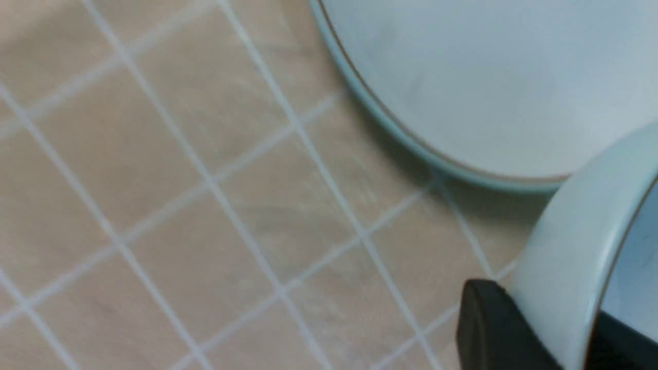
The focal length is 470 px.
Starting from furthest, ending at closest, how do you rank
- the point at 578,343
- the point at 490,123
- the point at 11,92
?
the point at 490,123 → the point at 11,92 → the point at 578,343

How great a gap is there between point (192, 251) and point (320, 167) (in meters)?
0.059

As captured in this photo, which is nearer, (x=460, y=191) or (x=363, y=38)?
(x=363, y=38)

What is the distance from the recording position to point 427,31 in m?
0.183

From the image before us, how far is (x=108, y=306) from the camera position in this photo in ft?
0.573

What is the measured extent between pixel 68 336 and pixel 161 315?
0.109ft

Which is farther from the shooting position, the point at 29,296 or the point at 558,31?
the point at 558,31

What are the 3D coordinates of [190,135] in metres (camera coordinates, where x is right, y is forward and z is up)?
(-0.055, 0.174, 0.022)

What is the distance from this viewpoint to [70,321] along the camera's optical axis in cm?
17.3

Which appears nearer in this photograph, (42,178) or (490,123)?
(42,178)

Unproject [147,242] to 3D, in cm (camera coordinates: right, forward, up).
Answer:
(-7.1, 17.5, -1.8)

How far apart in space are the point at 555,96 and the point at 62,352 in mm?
217

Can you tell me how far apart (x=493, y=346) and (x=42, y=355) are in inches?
6.47

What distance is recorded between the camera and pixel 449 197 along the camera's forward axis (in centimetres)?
19.9

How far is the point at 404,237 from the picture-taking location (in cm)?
19.6

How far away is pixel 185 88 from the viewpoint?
17.2 centimetres

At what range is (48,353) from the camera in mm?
172

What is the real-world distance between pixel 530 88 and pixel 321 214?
0.100 metres

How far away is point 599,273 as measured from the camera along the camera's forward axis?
3.49 inches

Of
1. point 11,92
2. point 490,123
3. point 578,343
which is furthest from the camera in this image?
point 490,123

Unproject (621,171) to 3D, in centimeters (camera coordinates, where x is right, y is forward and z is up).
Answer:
(5.8, 9.6, 0.5)

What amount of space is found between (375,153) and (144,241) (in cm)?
9.5

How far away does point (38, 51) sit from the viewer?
0.161m
